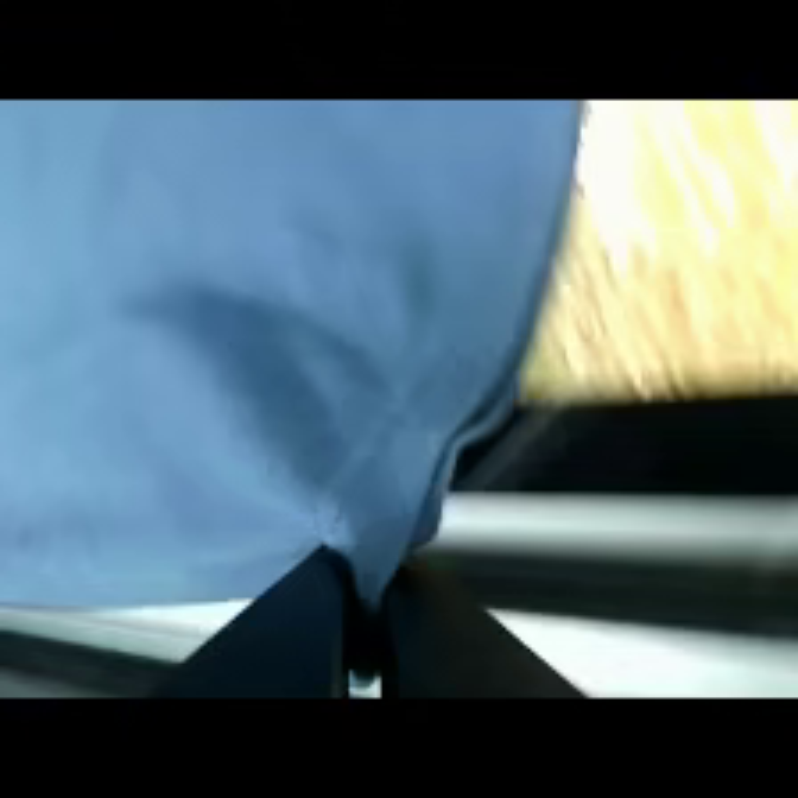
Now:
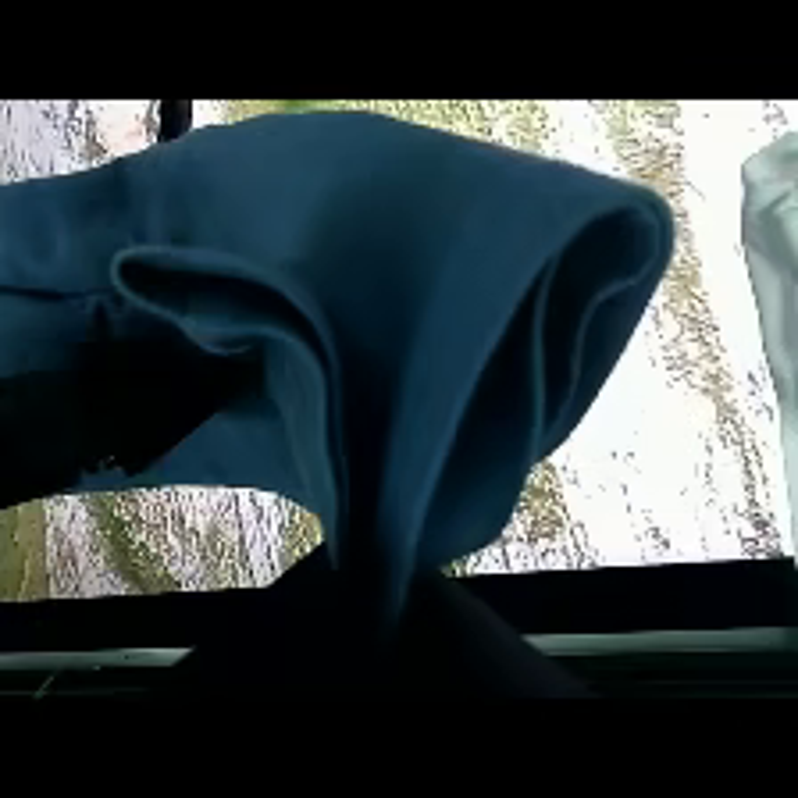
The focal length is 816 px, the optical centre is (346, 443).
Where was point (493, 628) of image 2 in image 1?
on the gripper
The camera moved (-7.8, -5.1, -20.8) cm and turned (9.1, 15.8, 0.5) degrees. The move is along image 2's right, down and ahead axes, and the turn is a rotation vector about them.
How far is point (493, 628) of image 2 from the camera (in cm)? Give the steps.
Match in image 1: it moves with the camera, so can't triangulate
Estimated depth: about 14.4 cm
